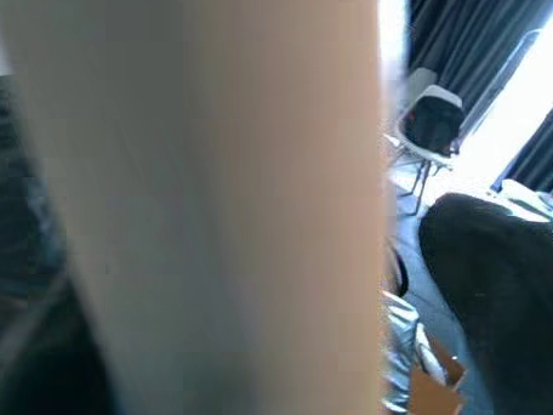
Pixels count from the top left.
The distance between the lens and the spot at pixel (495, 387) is 7.5 cm.
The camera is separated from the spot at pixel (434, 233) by 9.3 cm.
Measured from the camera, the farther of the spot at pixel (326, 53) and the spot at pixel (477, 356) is the spot at pixel (477, 356).
